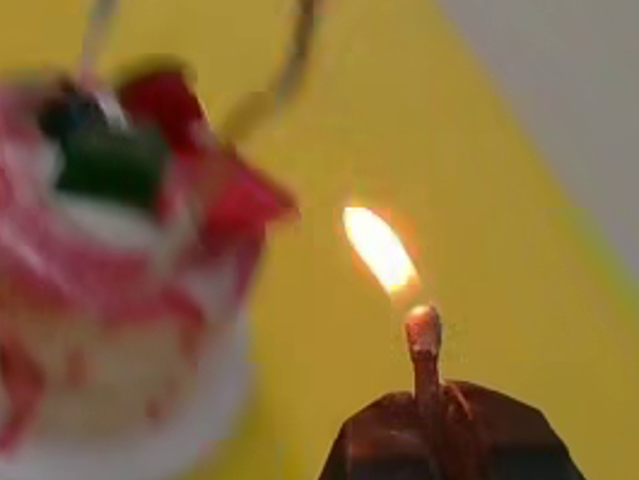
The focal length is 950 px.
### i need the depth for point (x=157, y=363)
around 241 millimeters

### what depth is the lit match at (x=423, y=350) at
around 121 millimeters

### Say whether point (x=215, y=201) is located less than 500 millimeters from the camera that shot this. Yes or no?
yes

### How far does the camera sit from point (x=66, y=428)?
around 245 millimeters

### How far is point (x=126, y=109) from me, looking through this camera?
around 239 millimeters

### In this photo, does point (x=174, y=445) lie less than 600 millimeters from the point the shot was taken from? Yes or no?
yes

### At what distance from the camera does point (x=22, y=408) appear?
around 239 millimeters

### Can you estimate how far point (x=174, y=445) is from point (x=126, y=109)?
around 93 millimeters

